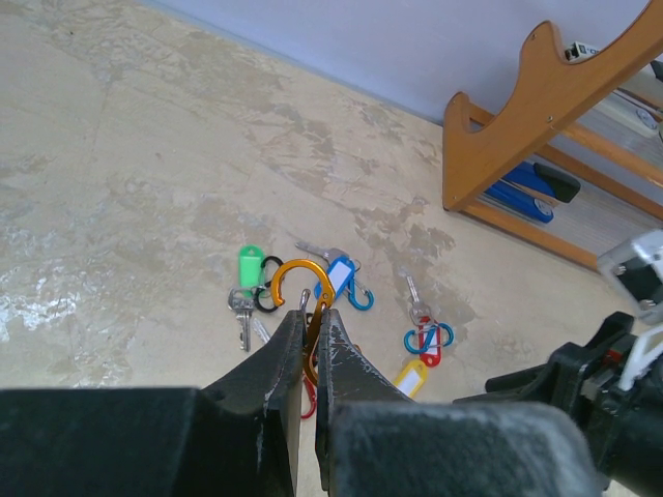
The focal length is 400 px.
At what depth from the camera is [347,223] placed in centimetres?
40.9

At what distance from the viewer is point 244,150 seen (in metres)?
0.396

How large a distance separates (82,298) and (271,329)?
0.455 ft

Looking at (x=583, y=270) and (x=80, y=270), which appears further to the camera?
(x=583, y=270)

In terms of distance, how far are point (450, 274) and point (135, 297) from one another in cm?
30.6

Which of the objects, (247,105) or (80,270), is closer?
(80,270)

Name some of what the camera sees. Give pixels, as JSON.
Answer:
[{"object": "orange keyring", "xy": [295, 271]}]

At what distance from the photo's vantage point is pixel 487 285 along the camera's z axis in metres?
0.453

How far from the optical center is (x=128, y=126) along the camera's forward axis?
35.5cm

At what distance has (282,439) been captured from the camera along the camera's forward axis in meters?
0.063

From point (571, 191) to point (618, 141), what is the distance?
0.097 m

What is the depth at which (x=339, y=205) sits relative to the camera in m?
0.415

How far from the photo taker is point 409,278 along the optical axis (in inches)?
16.17

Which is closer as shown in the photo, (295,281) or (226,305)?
(226,305)

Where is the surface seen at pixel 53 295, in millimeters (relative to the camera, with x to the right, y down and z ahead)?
(-196, 30, 275)

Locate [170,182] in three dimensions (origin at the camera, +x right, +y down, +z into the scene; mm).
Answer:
(-144, -60, 348)

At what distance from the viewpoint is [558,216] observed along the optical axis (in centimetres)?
56.7

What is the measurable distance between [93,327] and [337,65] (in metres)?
0.417
